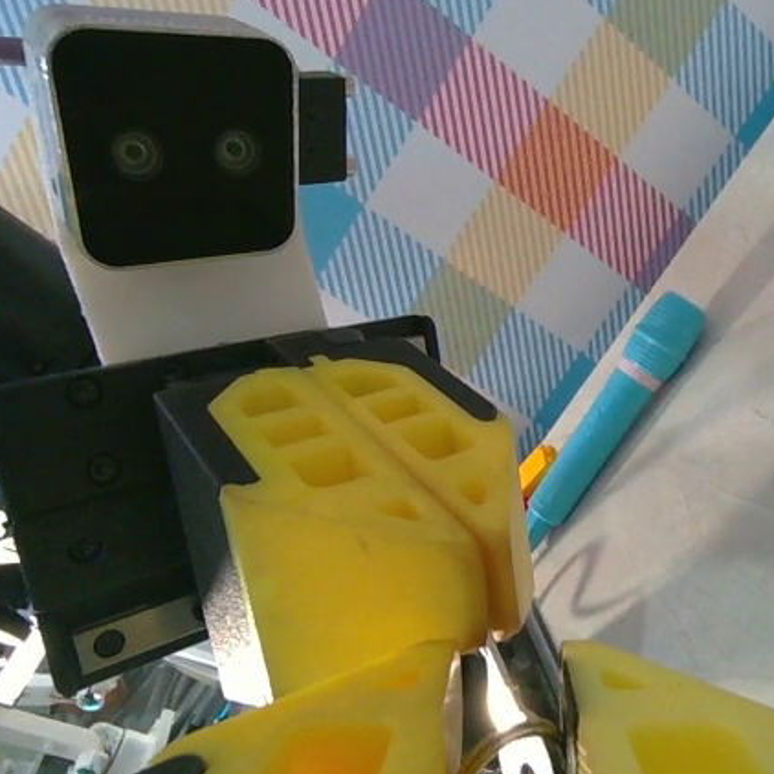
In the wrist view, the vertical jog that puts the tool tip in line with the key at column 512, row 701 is 5 mm down.
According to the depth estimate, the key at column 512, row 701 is 95 mm from the camera.
